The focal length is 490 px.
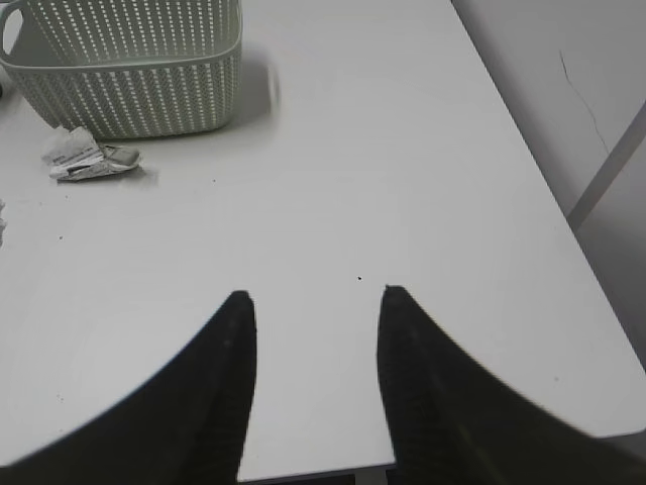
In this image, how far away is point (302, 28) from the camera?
0.60 m

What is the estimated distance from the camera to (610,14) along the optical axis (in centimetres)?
40.4

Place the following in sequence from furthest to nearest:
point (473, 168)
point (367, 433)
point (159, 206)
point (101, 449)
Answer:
point (473, 168) > point (159, 206) > point (367, 433) > point (101, 449)

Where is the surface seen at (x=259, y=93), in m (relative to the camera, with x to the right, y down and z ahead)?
(-0.069, -0.138, 0.527)

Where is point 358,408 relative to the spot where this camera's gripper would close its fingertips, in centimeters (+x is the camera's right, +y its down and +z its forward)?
(2.3, 9.6, 20.6)

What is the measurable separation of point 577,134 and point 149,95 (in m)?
0.39

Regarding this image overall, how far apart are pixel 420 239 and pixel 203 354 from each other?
0.34m

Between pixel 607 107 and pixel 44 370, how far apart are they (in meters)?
0.47

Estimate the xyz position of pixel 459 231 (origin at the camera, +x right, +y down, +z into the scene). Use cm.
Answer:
(11.4, 0.7, 41.8)

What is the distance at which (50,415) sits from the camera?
321mm

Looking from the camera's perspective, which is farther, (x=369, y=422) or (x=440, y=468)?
(x=369, y=422)

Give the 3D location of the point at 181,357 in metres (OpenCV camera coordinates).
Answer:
(-0.025, 0.023, 0.087)

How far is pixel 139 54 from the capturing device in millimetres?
545

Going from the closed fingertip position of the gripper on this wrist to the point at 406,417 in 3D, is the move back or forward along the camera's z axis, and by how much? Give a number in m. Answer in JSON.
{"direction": "back", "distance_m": 0.026}

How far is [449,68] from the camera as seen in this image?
0.56 metres

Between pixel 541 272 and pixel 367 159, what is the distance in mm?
181

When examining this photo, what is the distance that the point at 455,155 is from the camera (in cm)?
47.5

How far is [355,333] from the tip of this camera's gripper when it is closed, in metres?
0.24

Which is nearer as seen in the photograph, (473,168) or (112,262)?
(112,262)

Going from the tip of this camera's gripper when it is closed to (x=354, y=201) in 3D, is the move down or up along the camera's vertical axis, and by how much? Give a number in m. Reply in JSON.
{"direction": "up", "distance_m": 0.045}

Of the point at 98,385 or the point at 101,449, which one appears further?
the point at 98,385

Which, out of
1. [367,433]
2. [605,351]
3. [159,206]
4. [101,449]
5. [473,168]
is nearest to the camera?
[101,449]

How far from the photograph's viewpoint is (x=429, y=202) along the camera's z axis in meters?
0.44

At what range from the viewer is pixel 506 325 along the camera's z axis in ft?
1.20

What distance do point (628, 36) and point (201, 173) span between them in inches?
14.52

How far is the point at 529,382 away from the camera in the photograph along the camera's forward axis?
342 millimetres

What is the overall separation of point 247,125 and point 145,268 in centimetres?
18.1
